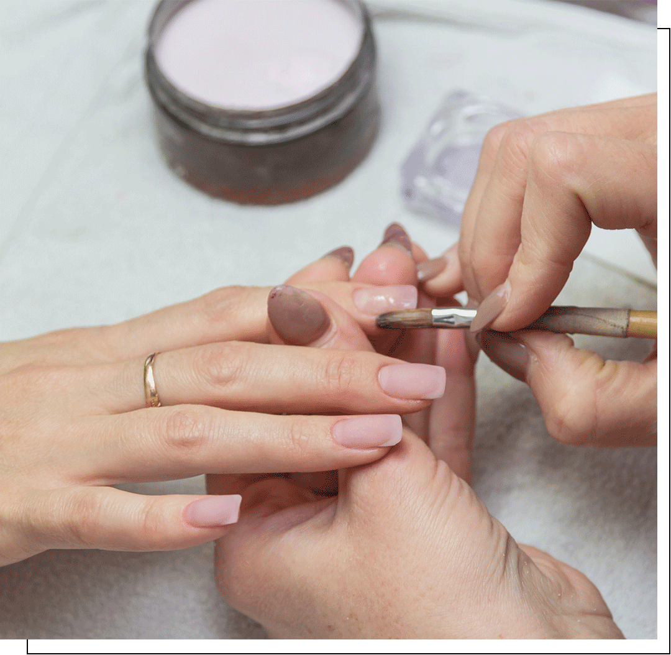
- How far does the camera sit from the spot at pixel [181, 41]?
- That's 43.8 cm.
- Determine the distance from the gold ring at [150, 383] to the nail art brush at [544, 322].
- The distance is about 12.3 cm.
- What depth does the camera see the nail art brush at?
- Maybe 32.5 cm.
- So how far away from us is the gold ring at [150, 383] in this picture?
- It's about 33.0 cm away.
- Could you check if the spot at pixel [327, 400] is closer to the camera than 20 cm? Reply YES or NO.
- NO
